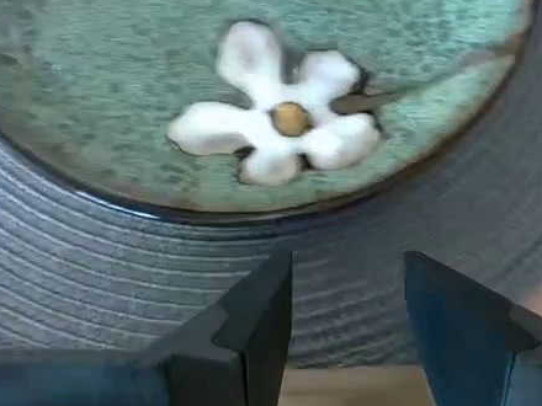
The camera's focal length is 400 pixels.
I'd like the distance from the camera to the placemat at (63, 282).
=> 14.3 cm, roughly.
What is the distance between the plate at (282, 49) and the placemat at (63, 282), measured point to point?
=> roughly 11.6 cm
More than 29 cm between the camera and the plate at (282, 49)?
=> No.
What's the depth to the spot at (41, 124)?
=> I'd say 15.6 cm.
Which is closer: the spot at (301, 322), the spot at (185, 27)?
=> The spot at (301, 322) is the nearer one.
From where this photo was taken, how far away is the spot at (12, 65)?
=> Estimated at 16.2 cm.
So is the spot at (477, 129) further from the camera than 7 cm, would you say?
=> Yes.
